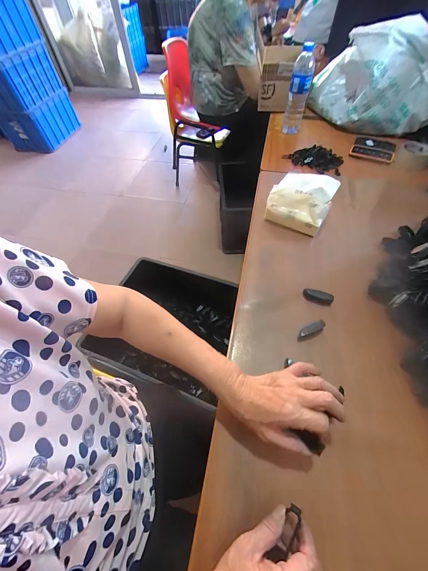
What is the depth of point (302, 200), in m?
0.517
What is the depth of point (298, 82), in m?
0.763
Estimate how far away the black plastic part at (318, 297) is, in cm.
45.4
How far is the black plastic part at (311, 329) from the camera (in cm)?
41.4
